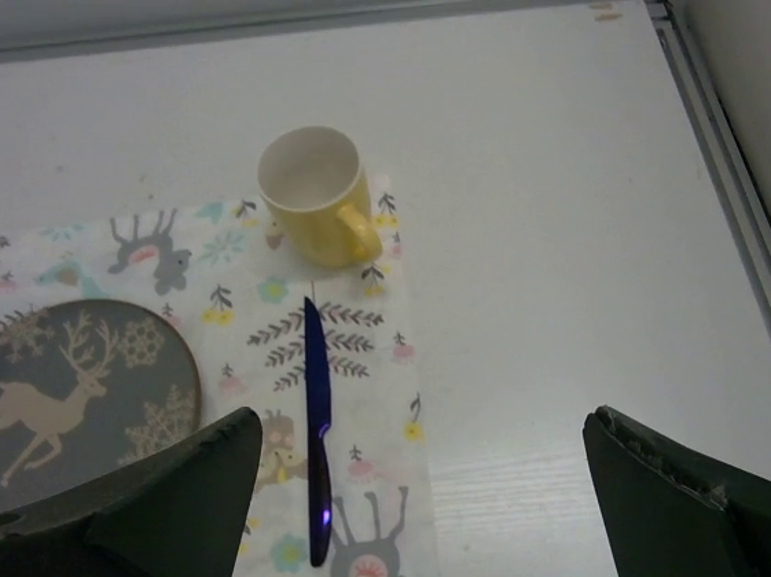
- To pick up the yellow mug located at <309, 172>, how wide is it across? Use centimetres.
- 7.1 centimetres
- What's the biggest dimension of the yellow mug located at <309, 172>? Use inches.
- 4.4 inches
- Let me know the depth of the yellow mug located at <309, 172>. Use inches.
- 16.7 inches
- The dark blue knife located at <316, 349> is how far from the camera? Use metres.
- 0.442 metres
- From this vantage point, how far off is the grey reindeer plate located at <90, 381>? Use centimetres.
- 43.4 centimetres
